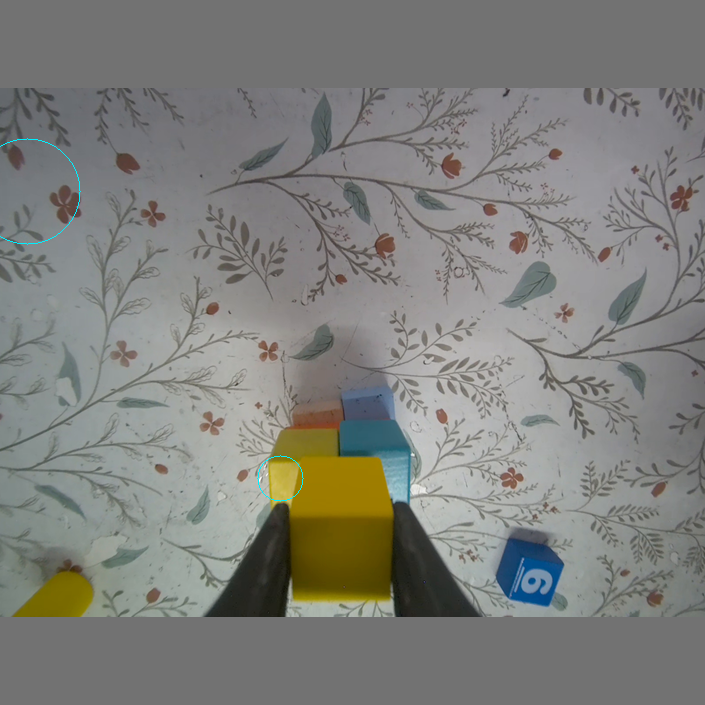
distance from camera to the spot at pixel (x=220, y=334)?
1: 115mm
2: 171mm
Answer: 2: 171mm
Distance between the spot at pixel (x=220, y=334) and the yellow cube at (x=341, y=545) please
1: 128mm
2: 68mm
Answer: 1: 128mm
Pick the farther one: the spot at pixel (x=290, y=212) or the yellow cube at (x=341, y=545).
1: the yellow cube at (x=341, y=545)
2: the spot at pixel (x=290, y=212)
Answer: 2: the spot at pixel (x=290, y=212)
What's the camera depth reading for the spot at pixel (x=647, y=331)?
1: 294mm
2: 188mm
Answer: 2: 188mm
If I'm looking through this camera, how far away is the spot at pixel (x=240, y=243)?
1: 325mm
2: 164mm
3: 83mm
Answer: 2: 164mm
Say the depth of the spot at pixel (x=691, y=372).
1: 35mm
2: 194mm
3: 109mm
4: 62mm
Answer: 2: 194mm
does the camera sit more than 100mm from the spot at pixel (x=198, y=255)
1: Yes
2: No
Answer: 1: Yes
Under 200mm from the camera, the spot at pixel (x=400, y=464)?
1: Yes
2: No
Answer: 1: Yes
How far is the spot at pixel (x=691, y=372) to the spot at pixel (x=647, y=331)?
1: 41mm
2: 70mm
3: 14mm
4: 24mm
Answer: 1: 41mm
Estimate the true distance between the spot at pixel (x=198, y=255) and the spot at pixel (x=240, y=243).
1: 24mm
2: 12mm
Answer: 1: 24mm
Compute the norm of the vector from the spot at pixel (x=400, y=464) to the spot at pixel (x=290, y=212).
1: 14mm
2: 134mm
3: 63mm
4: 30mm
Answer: 2: 134mm
